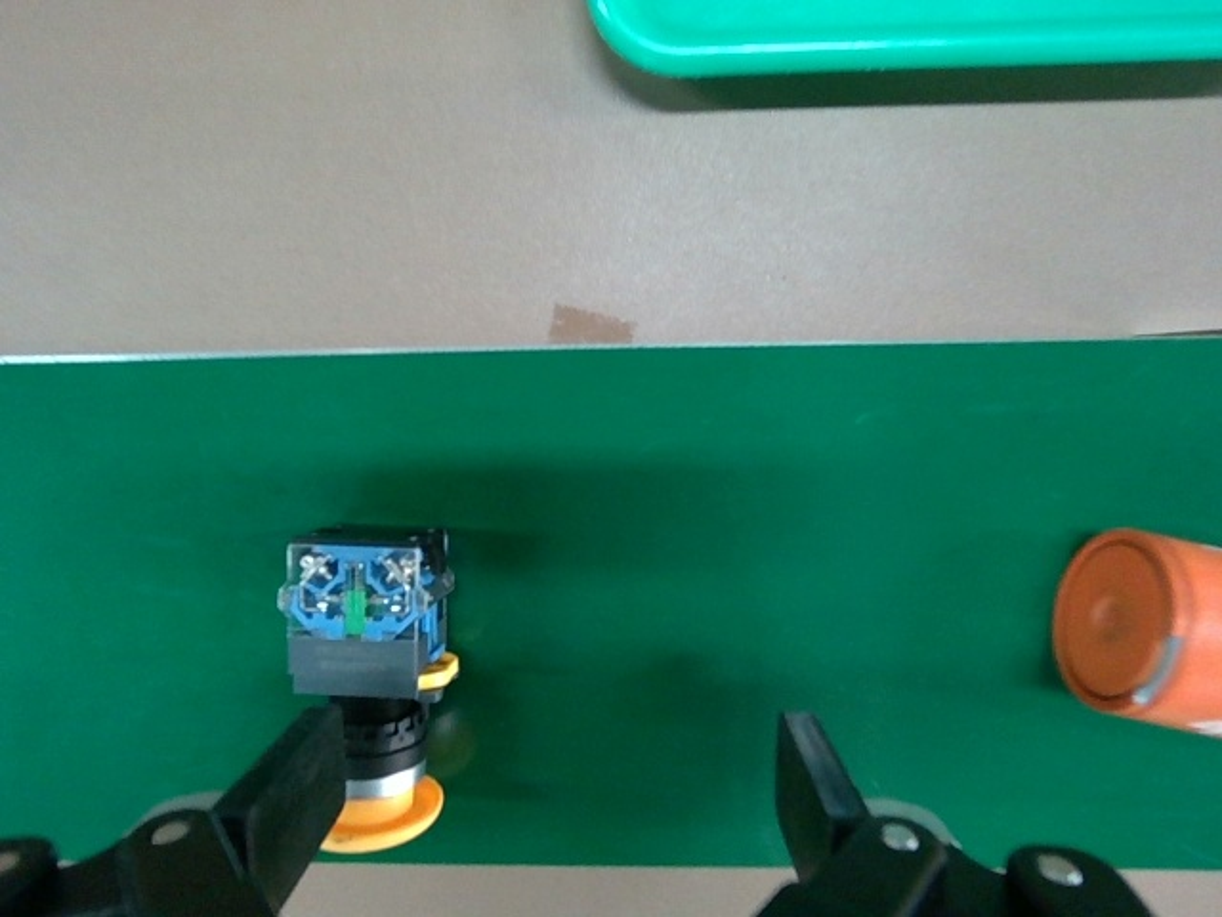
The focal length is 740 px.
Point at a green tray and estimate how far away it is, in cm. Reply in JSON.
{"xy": [669, 37], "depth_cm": 23.0}
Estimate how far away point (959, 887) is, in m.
0.10
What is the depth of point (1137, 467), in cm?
19.2
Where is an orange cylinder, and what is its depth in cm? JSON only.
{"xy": [1138, 597], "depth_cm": 17.3}
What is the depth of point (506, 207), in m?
0.26
